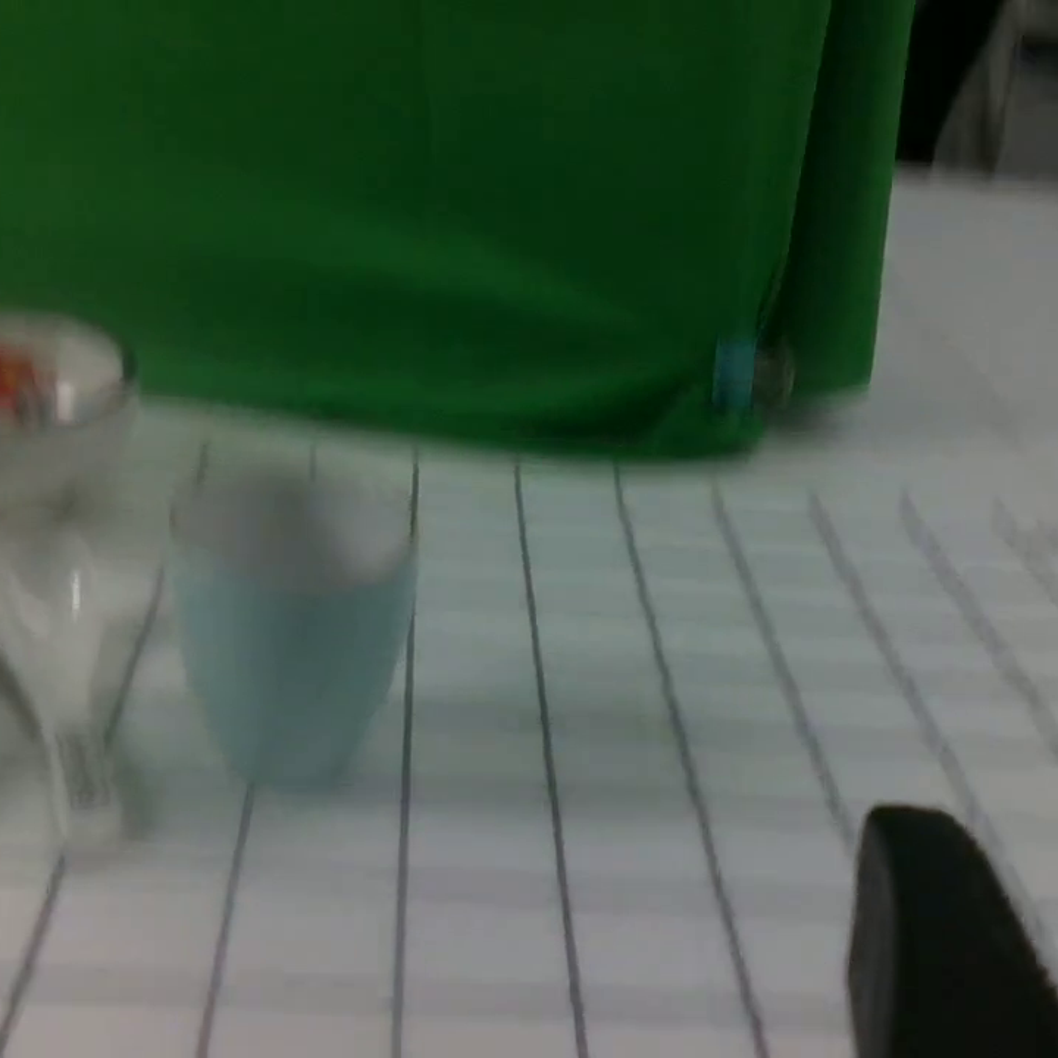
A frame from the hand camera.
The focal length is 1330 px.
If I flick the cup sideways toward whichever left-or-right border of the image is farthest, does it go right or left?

right

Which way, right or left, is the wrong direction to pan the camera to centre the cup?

right

